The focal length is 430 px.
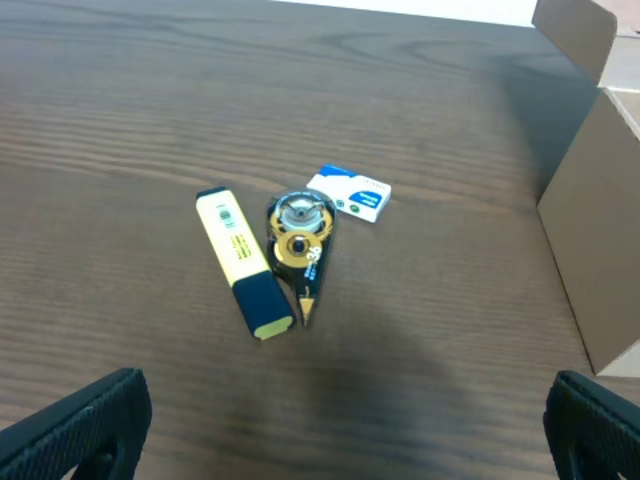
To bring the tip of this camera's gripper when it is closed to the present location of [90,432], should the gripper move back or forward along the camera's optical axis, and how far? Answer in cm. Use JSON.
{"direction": "back", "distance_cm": 1.8}

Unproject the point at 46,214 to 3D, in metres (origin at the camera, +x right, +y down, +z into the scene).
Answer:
(-0.182, -0.017, 0.297)

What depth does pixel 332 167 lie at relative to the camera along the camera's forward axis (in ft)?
1.04

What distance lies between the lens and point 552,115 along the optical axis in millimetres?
403

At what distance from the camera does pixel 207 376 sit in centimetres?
22.6

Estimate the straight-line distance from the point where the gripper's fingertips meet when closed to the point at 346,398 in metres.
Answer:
0.13

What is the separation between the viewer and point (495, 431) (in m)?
0.21

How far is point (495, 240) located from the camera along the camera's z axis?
294 millimetres

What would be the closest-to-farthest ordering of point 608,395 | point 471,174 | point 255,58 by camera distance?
point 608,395 → point 471,174 → point 255,58

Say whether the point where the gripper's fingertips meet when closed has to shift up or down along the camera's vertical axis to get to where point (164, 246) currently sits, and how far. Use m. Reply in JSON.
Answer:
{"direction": "up", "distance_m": 0.030}

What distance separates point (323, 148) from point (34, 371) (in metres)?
0.24

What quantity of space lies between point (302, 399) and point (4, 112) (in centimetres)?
34.7

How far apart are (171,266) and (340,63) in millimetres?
293

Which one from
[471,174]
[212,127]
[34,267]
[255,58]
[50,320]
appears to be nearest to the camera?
[50,320]

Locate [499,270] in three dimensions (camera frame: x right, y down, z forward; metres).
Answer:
(0.118, 0.020, 0.278)

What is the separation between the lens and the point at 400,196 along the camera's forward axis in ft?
1.05

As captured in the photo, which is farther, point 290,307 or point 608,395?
point 290,307

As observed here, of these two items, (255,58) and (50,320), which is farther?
(255,58)

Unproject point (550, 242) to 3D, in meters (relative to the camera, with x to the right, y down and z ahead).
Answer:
(0.161, 0.001, 0.293)

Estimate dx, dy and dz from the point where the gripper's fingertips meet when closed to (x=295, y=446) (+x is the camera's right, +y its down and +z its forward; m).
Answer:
(-0.016, 0.063, 0.109)

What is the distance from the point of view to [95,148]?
13.56 inches

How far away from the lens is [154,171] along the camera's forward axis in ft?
1.08

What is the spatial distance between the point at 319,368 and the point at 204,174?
176 millimetres

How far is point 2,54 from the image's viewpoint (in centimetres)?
43.4

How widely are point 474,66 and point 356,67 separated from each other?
13.1 centimetres

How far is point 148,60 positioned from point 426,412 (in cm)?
41.2
